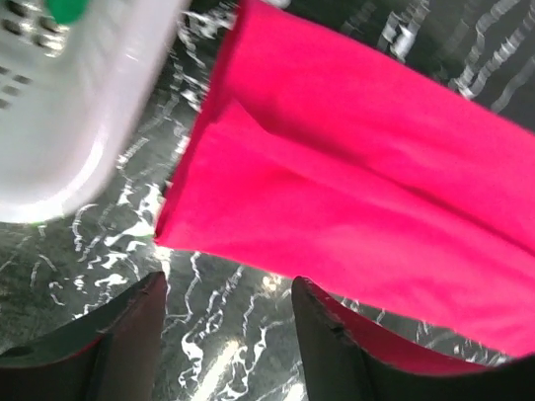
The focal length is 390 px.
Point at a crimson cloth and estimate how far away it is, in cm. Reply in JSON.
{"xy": [335, 169], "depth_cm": 25.4}
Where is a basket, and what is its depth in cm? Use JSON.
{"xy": [30, 101], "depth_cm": 18.4}
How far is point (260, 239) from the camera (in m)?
0.284
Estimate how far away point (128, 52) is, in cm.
12.1
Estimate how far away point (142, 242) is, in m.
0.280
